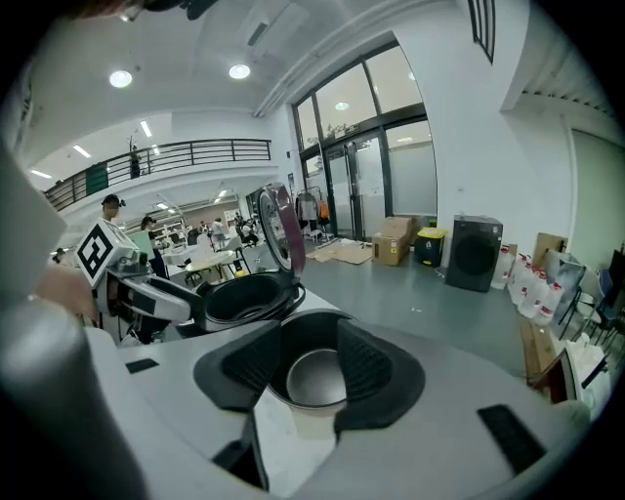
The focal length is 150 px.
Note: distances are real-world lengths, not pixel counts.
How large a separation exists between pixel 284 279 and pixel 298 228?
0.678 ft

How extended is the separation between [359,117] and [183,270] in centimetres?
579.8

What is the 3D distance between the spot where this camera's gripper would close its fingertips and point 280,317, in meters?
0.266

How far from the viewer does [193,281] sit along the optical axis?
2.442 metres

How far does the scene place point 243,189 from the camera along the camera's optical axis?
5866mm

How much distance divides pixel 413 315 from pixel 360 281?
868 mm

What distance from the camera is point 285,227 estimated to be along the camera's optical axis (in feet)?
0.987

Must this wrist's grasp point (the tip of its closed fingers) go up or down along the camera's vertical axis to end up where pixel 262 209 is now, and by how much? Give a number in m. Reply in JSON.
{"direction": "up", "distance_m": 0.177}

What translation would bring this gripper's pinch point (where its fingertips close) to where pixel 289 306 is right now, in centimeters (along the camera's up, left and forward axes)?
(-9.6, 4.6, 25.2)

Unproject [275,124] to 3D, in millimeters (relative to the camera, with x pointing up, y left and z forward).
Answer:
(4097, 1140, 4008)

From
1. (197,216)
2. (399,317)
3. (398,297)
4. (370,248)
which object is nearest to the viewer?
(399,317)

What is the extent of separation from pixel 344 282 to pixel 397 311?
85.4 centimetres

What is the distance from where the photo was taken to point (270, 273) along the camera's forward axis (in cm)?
51.0

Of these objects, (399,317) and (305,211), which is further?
(305,211)

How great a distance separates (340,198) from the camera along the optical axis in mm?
3622

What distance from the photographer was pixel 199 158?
10.559 feet

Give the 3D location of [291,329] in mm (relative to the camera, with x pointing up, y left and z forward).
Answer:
(-210, 48, 349)

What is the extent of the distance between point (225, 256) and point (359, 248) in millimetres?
2575

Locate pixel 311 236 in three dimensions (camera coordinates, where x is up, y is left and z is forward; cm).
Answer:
(32.2, -2.3, 435.9)

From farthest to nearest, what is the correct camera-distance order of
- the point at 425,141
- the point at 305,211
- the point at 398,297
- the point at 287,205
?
1. the point at 305,211
2. the point at 425,141
3. the point at 398,297
4. the point at 287,205

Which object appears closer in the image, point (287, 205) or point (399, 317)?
point (287, 205)

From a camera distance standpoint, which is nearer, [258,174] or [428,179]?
[428,179]

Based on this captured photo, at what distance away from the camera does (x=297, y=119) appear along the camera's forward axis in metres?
3.761

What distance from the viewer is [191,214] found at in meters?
5.523

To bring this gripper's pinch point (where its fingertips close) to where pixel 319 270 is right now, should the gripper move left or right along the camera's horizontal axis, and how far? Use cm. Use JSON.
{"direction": "right", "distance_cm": 17.3}

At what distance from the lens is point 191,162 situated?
3095 mm

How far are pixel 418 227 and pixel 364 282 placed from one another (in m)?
1.683
